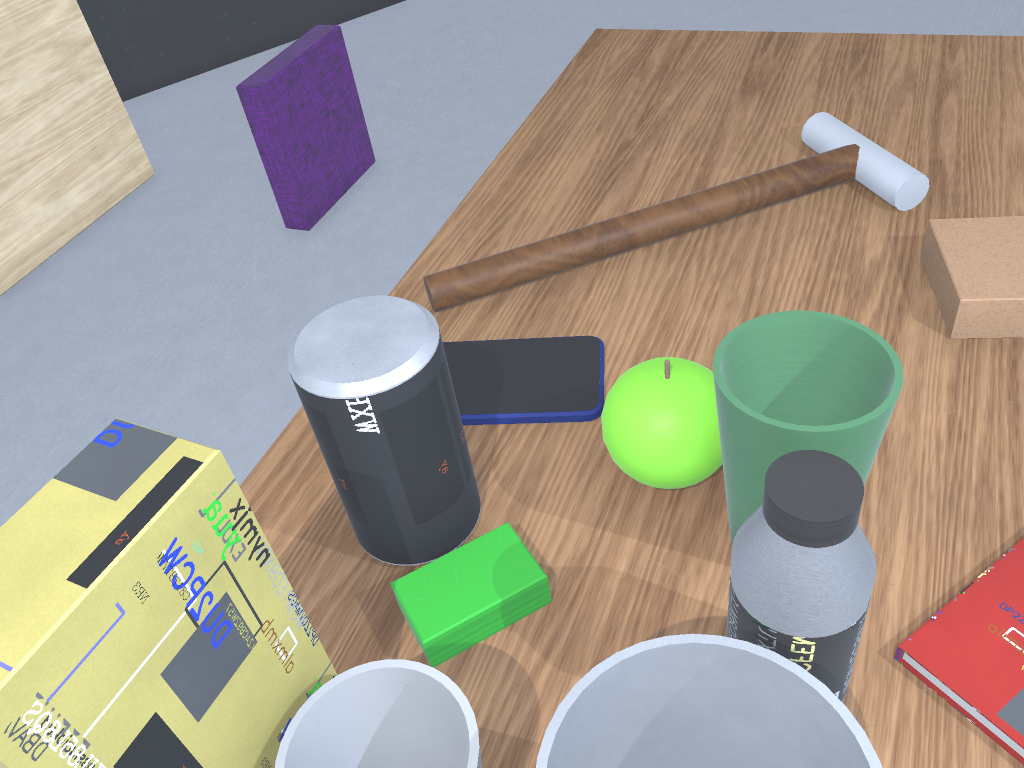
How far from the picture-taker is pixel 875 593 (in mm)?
386

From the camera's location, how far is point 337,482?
40.1 cm

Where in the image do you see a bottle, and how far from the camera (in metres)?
(804, 567), 0.280 metres

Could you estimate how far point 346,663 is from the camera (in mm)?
395

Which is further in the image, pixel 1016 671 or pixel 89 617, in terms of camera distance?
pixel 1016 671

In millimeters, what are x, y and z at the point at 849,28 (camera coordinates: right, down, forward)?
(969, -1021, 2502)

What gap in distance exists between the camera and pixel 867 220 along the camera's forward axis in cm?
59.3

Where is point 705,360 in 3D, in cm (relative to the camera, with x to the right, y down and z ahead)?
(11.4, -1.4, 51.1)

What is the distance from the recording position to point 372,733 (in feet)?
1.022

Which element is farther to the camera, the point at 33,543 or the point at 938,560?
the point at 938,560

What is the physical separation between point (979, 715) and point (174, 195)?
7.589 ft

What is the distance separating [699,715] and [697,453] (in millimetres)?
143

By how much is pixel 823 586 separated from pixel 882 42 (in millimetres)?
678

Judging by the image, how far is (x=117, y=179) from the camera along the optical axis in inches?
89.81

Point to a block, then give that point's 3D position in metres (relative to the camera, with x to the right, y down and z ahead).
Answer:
[471, 593], at (-0.018, 0.093, 0.387)

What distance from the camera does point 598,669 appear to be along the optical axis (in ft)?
0.844

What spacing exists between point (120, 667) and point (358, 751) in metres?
0.117

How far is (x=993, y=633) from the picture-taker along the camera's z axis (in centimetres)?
35.4
